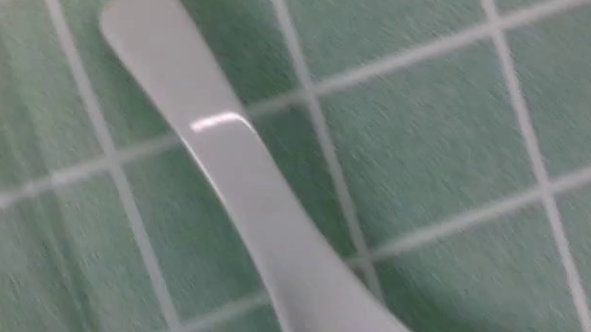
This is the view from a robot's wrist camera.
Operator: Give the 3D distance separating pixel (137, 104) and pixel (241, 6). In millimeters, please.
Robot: I get 31 millimetres.
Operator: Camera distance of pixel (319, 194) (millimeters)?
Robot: About 193 millimetres from the camera.
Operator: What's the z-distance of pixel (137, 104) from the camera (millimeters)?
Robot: Pixel (137, 104) sits about 183 millimetres away.
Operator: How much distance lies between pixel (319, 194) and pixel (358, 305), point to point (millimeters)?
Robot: Somewhere around 27 millimetres.
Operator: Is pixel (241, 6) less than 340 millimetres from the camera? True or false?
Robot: true
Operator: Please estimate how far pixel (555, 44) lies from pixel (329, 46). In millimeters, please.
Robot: Just about 54 millimetres.
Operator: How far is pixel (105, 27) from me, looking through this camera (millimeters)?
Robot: The depth is 181 millimetres.
